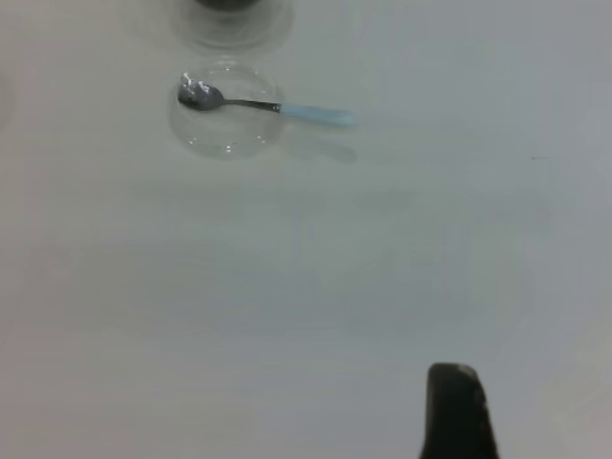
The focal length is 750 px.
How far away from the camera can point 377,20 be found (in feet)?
2.00

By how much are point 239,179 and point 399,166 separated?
0.12 m

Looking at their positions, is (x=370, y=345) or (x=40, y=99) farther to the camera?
(x=40, y=99)

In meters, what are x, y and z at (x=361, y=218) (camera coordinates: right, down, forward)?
(0.039, -0.008, 0.521)

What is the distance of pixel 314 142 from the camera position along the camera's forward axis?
1.807 feet

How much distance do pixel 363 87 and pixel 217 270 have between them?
0.19 m

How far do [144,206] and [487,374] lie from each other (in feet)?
0.83

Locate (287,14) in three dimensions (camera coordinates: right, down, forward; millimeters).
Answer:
(-15, -177, 611)

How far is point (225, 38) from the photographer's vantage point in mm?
597

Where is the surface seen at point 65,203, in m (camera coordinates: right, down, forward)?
(-0.164, -0.018, 0.520)

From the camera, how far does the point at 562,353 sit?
0.48m

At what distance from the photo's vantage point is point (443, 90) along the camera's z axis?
57.7 centimetres

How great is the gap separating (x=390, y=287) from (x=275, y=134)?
146mm

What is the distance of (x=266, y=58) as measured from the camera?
588mm

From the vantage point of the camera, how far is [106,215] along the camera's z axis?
51.7 cm

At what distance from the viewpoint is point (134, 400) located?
18.02 inches

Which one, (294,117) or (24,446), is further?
(294,117)

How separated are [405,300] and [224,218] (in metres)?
0.14

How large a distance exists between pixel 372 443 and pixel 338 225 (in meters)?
0.15

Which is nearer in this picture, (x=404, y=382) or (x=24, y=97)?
(x=404, y=382)

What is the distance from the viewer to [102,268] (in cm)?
49.8
